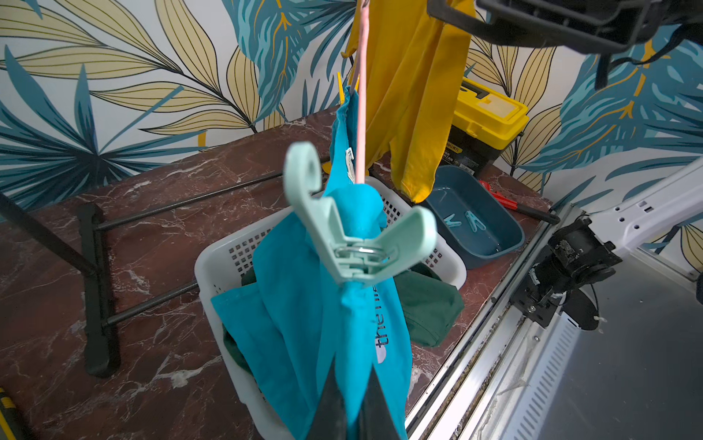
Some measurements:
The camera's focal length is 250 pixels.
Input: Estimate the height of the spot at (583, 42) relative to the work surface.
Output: 40.1 centimeters.
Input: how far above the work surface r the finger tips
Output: 32.5 centimeters.
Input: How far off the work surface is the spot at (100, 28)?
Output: 25.4 centimeters.
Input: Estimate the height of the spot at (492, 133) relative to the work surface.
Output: 15.5 centimeters.
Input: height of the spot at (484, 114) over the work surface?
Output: 17.7 centimeters.
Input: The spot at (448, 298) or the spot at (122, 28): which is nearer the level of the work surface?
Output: The spot at (448, 298).
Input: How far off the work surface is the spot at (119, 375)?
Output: 0.0 centimeters.
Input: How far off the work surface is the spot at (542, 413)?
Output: 0.0 centimeters.
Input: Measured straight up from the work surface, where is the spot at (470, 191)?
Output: 3.5 centimeters.
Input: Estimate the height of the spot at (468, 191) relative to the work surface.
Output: 3.1 centimeters.
